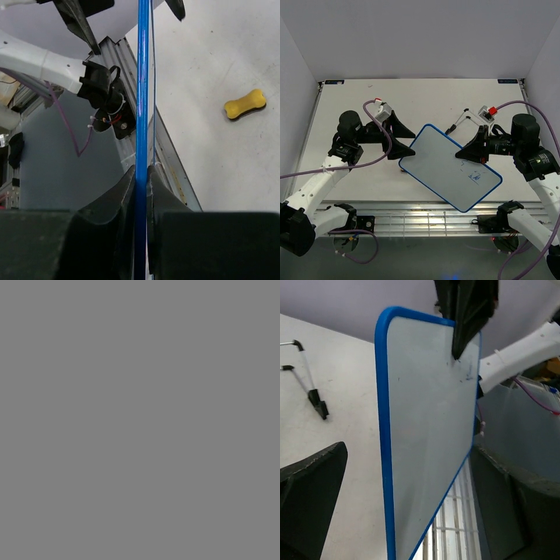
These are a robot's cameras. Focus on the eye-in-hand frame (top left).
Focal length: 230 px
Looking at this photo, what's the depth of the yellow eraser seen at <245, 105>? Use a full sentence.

The yellow eraser seen at <245, 105> lies at roughly 41.2cm from the camera.

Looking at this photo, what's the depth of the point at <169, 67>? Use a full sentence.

The point at <169, 67> lies at roughly 59.3cm from the camera.

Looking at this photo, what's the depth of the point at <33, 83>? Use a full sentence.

The point at <33, 83> lies at roughly 79.6cm from the camera.

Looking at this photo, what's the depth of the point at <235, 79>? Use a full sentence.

The point at <235, 79> lies at roughly 46.7cm from the camera.

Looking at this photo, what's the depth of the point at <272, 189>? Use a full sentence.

The point at <272, 189> lies at roughly 35.4cm from the camera.

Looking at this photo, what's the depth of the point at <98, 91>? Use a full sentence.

The point at <98, 91> lies at roughly 53.5cm from the camera.

